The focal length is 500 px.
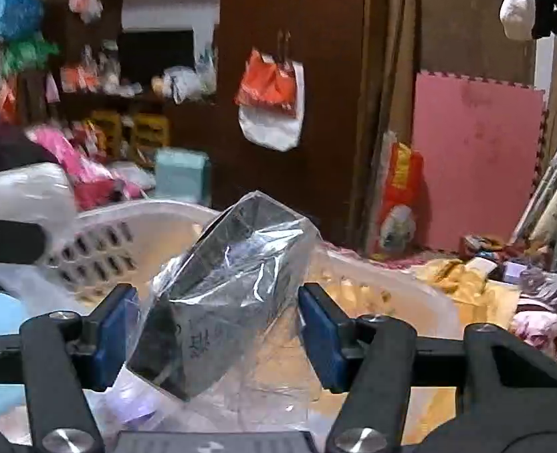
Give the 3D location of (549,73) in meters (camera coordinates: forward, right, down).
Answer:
(2.362, 1.512, -0.785)

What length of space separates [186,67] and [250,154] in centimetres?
75.5

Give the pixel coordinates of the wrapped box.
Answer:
(225, 298)

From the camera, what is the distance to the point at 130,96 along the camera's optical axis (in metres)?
2.83

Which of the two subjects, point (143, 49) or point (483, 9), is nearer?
point (483, 9)

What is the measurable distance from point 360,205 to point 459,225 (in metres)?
0.60

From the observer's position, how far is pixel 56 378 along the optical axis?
0.07 metres

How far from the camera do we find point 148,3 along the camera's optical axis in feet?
10.13

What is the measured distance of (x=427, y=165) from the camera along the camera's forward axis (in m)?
2.62

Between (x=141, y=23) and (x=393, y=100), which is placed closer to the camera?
(x=393, y=100)

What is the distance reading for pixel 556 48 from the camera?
2290 mm

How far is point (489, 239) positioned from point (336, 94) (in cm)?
108.4

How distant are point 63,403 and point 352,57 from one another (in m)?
2.36

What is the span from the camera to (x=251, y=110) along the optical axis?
247.4 cm

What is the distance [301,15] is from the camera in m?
2.28

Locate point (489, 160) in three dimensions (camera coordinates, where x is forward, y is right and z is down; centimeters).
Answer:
(249.6, 114.0, -32.5)

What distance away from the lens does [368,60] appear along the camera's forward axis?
7.557 ft
